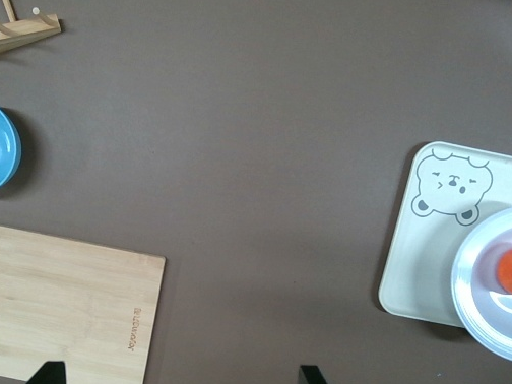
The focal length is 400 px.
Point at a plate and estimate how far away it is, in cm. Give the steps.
Pixel: (494, 315)
Edge pixels: (490, 216), (490, 349)
Size in pixels = 349 − 216 = 133 px
Real size ≈ 19.5 cm
Distance from the camera = focal length × real size / size in pixels = 400 × 19.5 / 133 = 58.6 cm
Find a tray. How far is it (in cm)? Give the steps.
Pixel: (460, 185)
Edge pixels: (433, 321), (479, 149)
Size in pixels = √((479 − 433)² + (321 − 149)²) = 178 px
Real size ≈ 26.6 cm
Distance from the camera = focal length × real size / size in pixels = 400 × 26.6 / 178 = 59.8 cm
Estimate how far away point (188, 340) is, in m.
0.617
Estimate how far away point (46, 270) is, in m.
0.591
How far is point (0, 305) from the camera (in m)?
0.600
